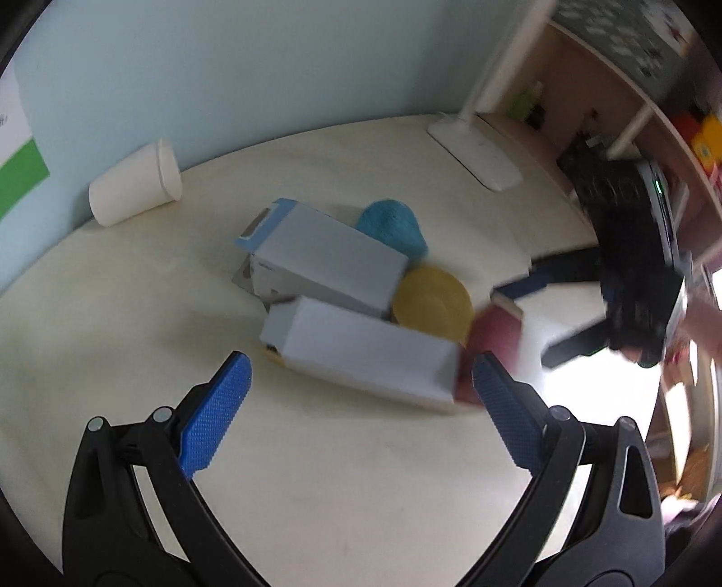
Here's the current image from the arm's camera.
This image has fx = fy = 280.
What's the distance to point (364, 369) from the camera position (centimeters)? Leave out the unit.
14.3
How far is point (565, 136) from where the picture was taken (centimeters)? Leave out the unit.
47.3
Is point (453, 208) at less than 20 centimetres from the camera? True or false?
false
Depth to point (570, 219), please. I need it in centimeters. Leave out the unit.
38.0
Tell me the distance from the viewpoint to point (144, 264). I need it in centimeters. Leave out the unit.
19.9
